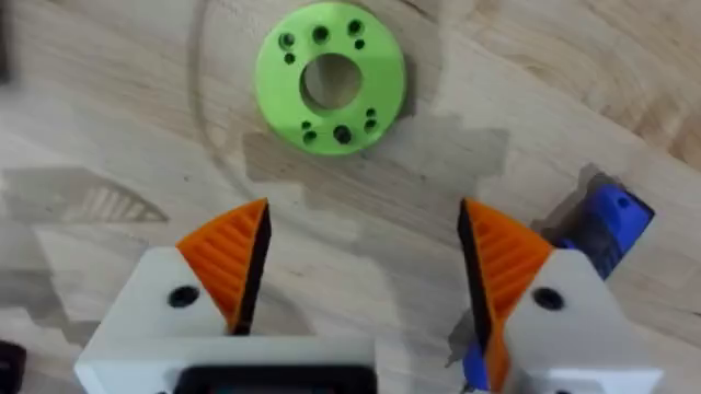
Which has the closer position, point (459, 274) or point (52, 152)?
point (52, 152)

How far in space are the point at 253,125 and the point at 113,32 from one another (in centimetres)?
9.3

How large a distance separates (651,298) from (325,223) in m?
0.302

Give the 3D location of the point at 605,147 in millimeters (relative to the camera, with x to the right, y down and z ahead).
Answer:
(178, -31, 285)

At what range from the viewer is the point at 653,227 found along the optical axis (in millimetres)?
321

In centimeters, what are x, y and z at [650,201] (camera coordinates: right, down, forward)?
(22.8, 0.9, 30.9)

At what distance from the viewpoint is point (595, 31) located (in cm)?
24.7

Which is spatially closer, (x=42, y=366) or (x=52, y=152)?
(x=52, y=152)

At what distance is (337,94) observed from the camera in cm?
25.3

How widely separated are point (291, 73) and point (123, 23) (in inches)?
3.98

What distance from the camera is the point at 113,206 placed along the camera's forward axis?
0.283 m

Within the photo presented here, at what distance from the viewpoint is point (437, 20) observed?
0.783 feet

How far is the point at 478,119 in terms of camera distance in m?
0.270

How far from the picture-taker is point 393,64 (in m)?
0.229

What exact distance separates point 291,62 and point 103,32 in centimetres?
11.0

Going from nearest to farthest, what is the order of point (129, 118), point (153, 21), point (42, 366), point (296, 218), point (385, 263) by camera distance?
point (153, 21)
point (129, 118)
point (296, 218)
point (385, 263)
point (42, 366)

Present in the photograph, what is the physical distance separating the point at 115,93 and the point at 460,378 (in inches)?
15.01

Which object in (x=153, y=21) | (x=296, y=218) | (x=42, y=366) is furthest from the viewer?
(x=42, y=366)

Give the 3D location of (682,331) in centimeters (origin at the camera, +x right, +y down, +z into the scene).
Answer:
(31.2, 13.4, 38.1)

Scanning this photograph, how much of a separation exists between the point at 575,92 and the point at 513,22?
6.6 centimetres

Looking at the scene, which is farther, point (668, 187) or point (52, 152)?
point (668, 187)

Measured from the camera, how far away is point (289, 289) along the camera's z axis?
32.8 cm

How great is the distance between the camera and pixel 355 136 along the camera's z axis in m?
0.248
